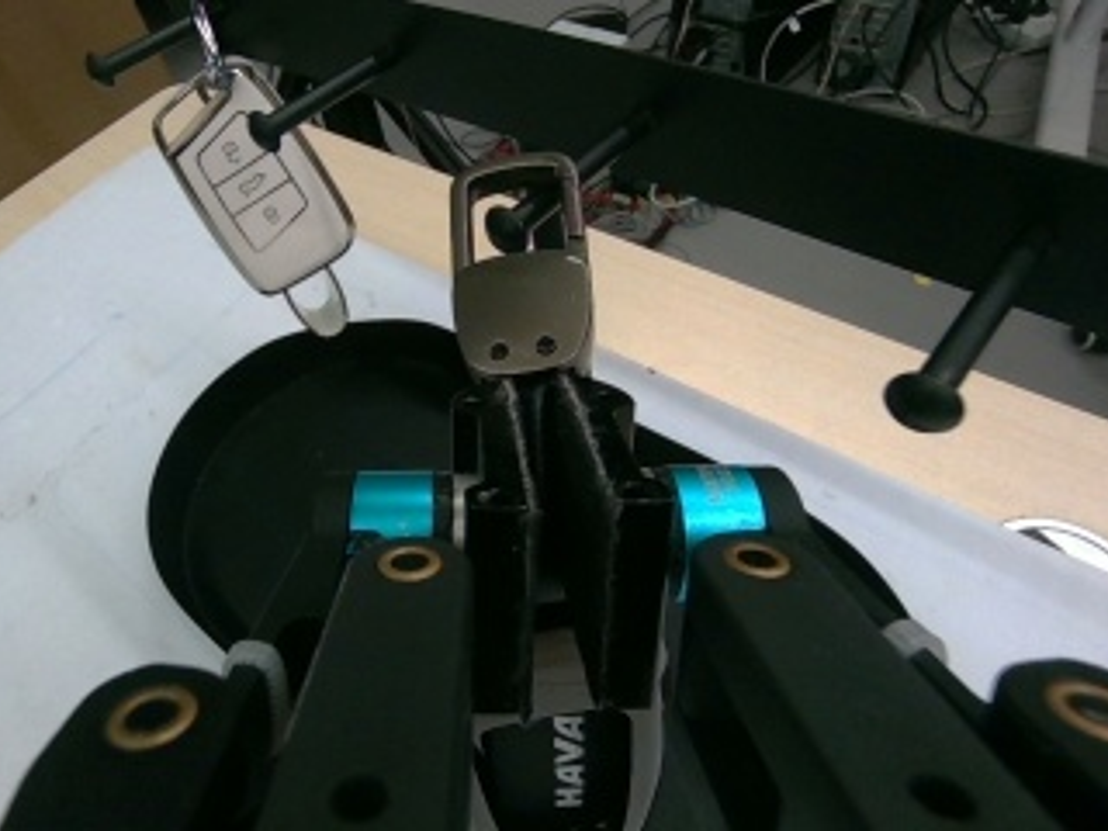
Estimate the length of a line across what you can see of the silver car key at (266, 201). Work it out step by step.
Physical size ~ 3.7 cm
Endpoints: (216, 234), (321, 167)
Apparent size = sqrt((321 - 216)**2 + (234 - 167)**2) = 125 px
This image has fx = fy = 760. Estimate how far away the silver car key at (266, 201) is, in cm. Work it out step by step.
Depth = focal length * physical size / apparent size = 760 * 3.7 / 125 = 22.5 cm
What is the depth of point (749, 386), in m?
0.34
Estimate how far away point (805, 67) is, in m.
1.44
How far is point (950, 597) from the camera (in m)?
0.26
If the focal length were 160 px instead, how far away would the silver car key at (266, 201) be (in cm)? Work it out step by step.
Depth = focal length * physical size / apparent size = 160 * 3.7 / 125 = 4.7 cm
